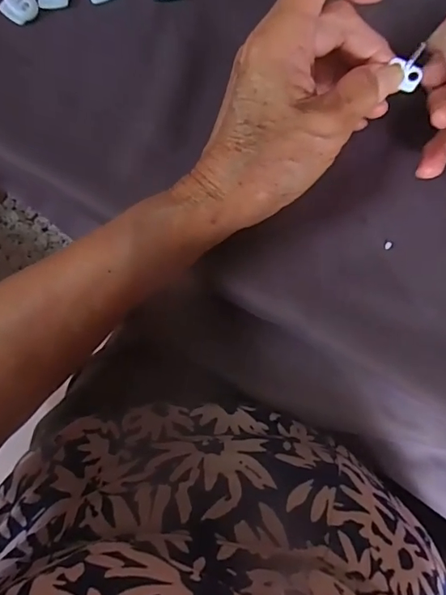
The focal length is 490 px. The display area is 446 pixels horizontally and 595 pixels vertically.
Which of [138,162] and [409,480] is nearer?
[138,162]

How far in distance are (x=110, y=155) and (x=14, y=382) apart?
0.137 metres

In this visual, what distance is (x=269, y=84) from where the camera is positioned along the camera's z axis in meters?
0.217

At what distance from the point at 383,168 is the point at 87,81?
0.184 m

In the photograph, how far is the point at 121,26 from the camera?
0.287 meters

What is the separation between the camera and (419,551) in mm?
295

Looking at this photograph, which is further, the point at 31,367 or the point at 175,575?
the point at 31,367

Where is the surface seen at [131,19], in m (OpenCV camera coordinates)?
(-0.055, -0.168, 0.286)

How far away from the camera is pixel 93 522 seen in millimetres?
266

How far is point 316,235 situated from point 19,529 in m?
0.255

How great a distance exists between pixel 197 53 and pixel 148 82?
0.034m

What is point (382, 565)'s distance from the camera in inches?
10.62

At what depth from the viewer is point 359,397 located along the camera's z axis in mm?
330

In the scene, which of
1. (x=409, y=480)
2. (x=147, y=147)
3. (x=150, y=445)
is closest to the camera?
(x=147, y=147)

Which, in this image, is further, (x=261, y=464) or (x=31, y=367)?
(x=261, y=464)

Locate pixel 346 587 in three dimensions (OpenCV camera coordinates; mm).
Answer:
(61, 144, 252)

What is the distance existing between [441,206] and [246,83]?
5.49 inches

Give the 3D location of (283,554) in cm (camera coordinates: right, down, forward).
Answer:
(3.0, 12.9, 25.2)

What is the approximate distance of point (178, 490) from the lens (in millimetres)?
272

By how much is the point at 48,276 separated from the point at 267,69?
0.462 ft

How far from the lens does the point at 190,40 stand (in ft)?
0.929

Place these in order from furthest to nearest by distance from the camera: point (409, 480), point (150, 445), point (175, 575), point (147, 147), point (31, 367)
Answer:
point (409, 480), point (150, 445), point (147, 147), point (31, 367), point (175, 575)

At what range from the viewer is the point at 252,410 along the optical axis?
33.5 cm
